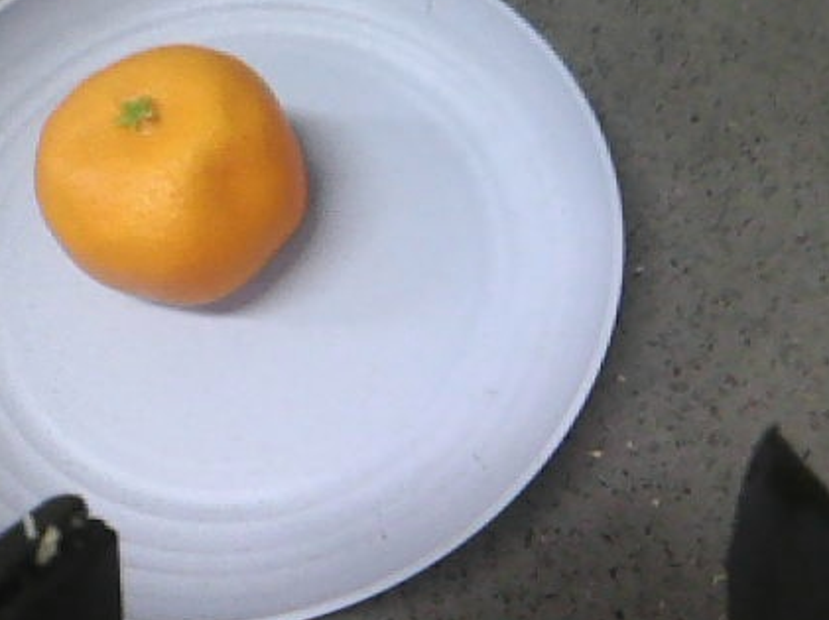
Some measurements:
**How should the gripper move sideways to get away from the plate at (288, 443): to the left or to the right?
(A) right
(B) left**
A

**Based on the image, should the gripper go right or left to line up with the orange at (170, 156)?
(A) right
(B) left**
B

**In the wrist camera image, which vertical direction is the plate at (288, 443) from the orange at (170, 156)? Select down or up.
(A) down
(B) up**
A

